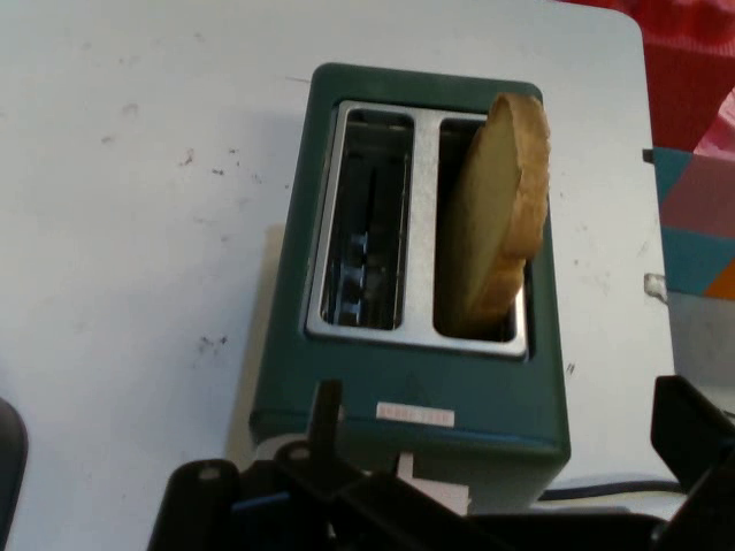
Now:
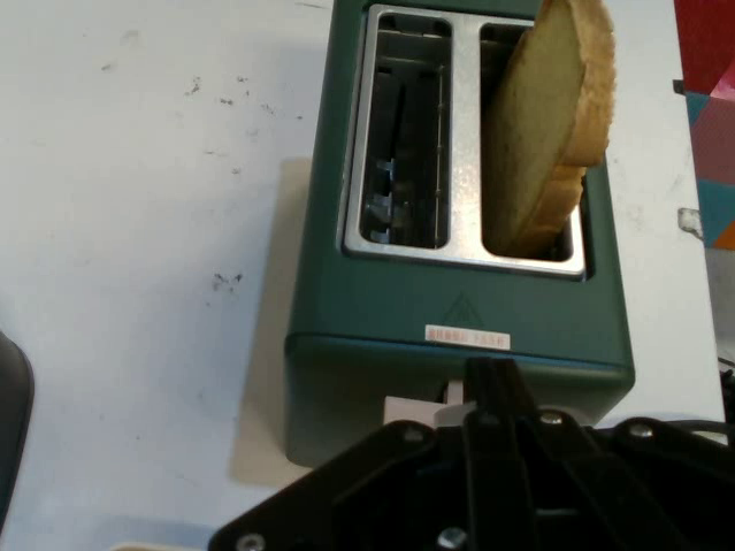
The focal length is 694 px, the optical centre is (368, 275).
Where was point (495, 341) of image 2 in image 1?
[440, 418]
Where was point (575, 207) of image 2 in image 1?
[519, 292]
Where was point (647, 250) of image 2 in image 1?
[613, 314]
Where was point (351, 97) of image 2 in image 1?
[320, 186]
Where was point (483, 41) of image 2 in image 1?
[444, 134]
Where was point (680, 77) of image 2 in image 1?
[650, 146]
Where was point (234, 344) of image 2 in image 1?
[217, 406]
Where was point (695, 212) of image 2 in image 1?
[660, 277]
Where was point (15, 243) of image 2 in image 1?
[14, 308]
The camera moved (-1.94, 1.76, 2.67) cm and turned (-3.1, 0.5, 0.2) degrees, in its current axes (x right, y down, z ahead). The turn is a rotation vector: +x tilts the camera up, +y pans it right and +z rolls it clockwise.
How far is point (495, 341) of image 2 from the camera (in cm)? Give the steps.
In image 1: (440, 418)
Lens distortion: small
Without the rotation = (440, 418) rotated by (3.1, -0.5, -0.2) degrees = (434, 379)
Parallax in x = 434 - 495 = -61 px
Pixels from centre = 434 - 368 = 66 px
Depth = (focal length · move right - pixels from centre · move ahead) / parallax = (694 · (-1.94) - 66 · 2.67) / (-61) = (-1346.36 - 176.22) / (-61) = -1522.58 / (-61) = 25.0 cm
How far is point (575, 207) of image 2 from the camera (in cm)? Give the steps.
In image 1: (519, 292)
Lens distortion: small
Without the rotation = (519, 292) rotated by (3.1, -0.5, -0.2) degrees = (513, 254)
Parallax in x = 513 - 575 = -62 px
Pixels from centre = 513 - 368 = 145 px
Depth = (focal length · move right - pixels from centre · move ahead) / parallax = (694 · (-1.94) - 145 · 2.67) / (-62) = (-1346.36 - 387.15) / (-62) = -1733.51 / (-62) = 28.0 cm
